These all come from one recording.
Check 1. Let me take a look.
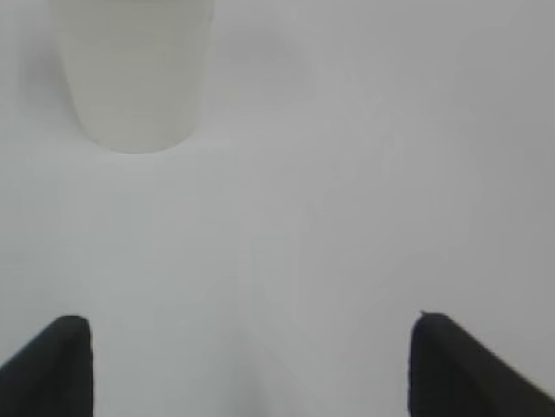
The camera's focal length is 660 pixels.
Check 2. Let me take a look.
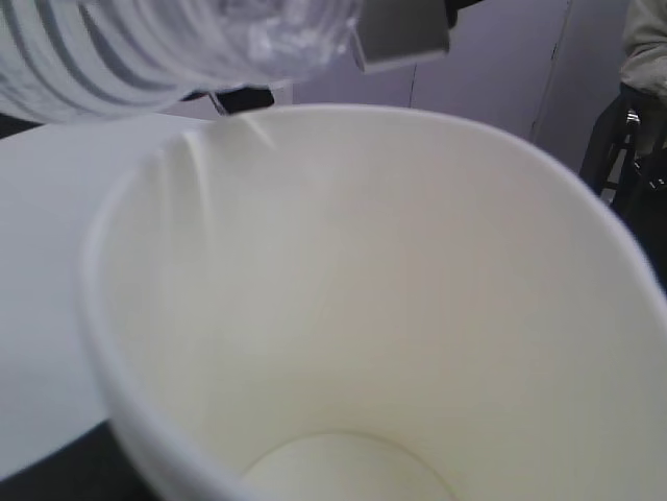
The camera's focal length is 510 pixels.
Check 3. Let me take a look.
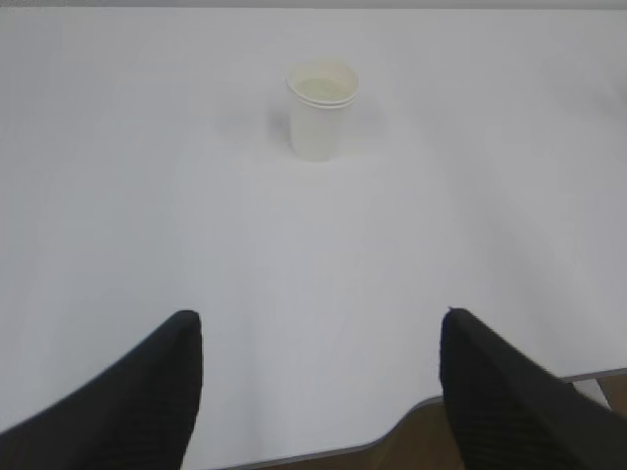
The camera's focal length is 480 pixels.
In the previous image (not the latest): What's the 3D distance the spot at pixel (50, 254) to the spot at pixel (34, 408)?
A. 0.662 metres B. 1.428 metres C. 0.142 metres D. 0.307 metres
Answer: C
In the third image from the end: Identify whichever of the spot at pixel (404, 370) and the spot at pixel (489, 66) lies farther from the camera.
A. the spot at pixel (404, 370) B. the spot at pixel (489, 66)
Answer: B
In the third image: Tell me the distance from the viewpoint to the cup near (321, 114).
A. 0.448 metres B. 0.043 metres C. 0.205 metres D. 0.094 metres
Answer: A
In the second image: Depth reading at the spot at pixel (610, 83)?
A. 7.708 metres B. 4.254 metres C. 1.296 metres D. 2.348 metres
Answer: C
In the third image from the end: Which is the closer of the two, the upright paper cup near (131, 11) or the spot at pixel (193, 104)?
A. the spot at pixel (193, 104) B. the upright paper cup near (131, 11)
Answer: B
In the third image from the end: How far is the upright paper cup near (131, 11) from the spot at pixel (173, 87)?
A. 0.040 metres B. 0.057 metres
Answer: A
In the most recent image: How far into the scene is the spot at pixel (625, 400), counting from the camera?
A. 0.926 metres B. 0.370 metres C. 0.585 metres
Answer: B
